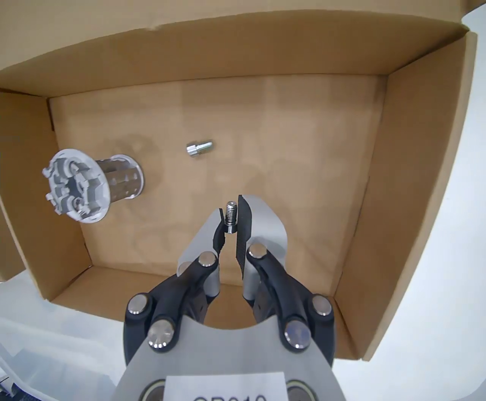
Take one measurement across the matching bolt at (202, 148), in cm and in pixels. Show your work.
Real span ~ 2.3 cm
Endpoints: (187, 150), (212, 147)
Apparent span = sqrt((212 - 187)**2 + (150 - 147)**2) = 25 px
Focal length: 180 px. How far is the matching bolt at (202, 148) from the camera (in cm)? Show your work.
Depth = focal length * real span / apparent span = 180 * 2.3 / 25 = 16.6 cm
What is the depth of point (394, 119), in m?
0.121
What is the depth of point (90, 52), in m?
0.105
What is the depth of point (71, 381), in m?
0.360
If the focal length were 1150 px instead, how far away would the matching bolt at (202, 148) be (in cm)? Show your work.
Depth = focal length * real span / apparent span = 1150 * 2.3 / 25 = 105.8 cm
